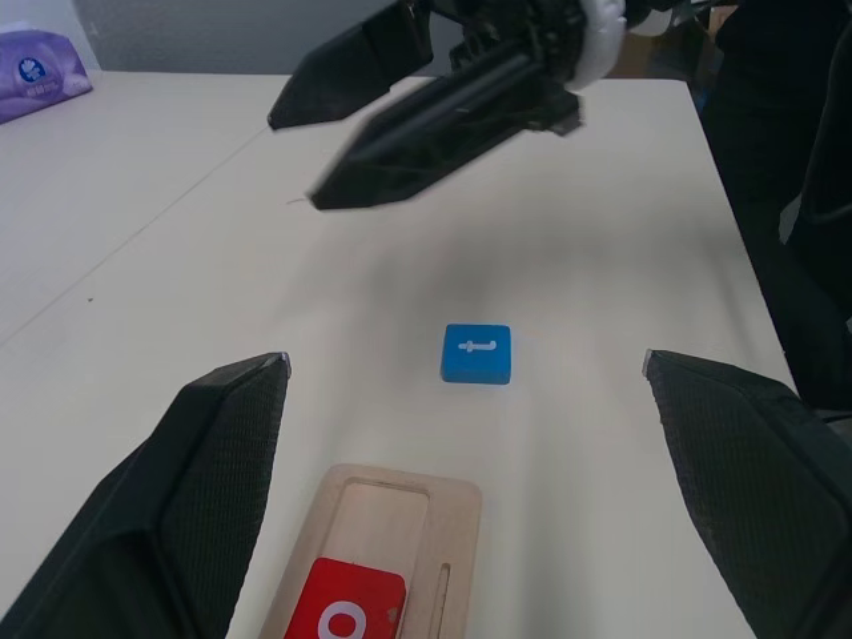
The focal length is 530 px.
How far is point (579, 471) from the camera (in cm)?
22.0
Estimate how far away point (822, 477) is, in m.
0.060
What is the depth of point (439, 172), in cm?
16.0
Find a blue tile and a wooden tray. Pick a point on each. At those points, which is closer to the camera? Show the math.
Blue tile: at (477, 349), depth ≈ 26.6 cm
Wooden tray: at (406, 525), depth ≈ 20.3 cm
Comparison: 20.3 < 26.6
Answer: wooden tray
